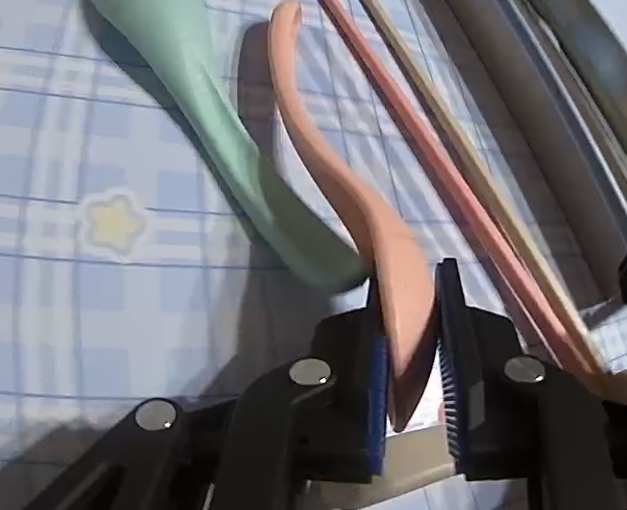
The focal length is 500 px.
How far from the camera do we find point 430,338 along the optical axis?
0.339 ft

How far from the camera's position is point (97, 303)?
0.386ft

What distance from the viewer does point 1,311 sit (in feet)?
0.347

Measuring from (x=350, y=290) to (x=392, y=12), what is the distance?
0.149 meters

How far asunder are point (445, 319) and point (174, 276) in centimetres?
7.1

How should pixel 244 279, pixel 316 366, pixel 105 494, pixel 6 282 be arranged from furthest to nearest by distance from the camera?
pixel 244 279, pixel 6 282, pixel 316 366, pixel 105 494

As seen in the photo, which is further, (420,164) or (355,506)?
(420,164)

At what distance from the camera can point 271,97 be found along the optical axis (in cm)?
16.4

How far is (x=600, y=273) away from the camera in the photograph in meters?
0.193

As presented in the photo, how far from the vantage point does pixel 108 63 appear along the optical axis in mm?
143

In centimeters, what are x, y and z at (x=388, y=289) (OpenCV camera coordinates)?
(1.6, 0.8, 10.7)

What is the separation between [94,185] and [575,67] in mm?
275

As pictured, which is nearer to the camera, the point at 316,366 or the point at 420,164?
the point at 316,366

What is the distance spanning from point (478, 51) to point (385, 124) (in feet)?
0.301

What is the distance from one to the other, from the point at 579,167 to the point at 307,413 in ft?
0.568

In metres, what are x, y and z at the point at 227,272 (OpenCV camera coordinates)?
(-0.024, 0.005, 0.136)

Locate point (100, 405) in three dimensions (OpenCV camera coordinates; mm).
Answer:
(-52, 38, 109)

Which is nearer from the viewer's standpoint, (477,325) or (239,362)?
(477,325)

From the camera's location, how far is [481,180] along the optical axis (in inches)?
7.41

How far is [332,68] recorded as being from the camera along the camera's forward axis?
18.2 cm

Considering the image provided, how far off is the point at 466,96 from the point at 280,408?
7.11 inches

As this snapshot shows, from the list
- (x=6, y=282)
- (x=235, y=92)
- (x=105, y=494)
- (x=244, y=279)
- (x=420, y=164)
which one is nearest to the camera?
(x=105, y=494)

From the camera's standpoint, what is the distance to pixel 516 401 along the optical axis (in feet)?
0.247
